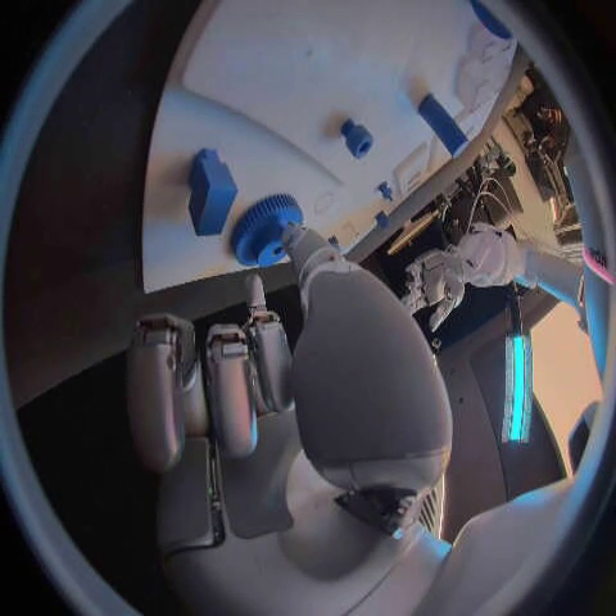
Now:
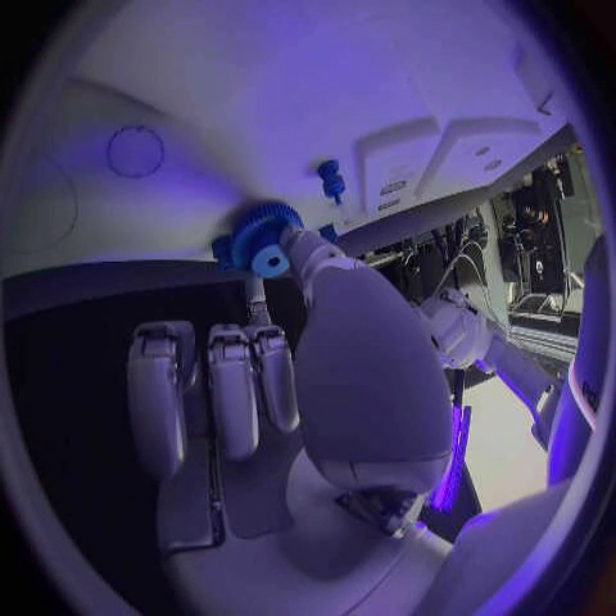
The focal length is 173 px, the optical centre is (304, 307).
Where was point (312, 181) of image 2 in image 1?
[375, 193]
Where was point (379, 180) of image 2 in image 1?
[406, 178]
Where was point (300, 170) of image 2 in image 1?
[371, 190]
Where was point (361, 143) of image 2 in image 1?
[395, 169]
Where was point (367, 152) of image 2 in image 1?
[399, 171]
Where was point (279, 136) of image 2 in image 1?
[366, 182]
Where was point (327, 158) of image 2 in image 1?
[382, 181]
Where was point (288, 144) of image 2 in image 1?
[369, 183]
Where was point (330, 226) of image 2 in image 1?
[382, 212]
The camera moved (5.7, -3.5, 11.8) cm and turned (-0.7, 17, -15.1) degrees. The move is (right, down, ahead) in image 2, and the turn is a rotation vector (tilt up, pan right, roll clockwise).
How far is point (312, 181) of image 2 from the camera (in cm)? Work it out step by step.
In image 1: (375, 193)
Lens distortion: too large to triangulate
Estimated depth: about 10.8 cm
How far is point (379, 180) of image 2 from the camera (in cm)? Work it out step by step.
In image 1: (406, 178)
Lens distortion: too large to triangulate
Estimated depth: about 11.2 cm
